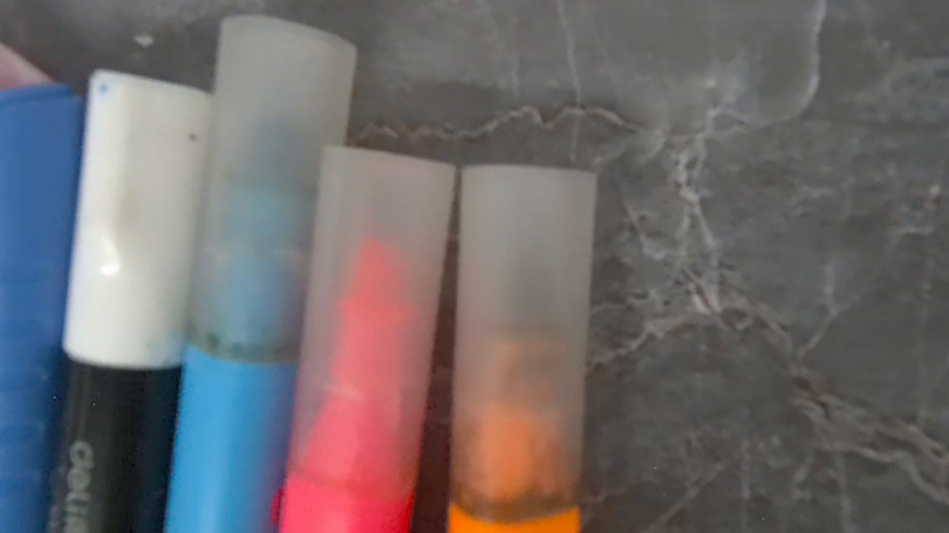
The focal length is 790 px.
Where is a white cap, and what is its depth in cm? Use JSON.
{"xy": [147, 141], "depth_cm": 8.8}
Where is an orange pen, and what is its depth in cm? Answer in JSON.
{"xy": [498, 370], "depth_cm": 8.9}
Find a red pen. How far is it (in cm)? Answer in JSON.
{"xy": [381, 199], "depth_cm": 8.8}
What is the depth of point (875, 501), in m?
0.091
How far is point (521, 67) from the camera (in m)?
0.096
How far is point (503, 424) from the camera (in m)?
0.088
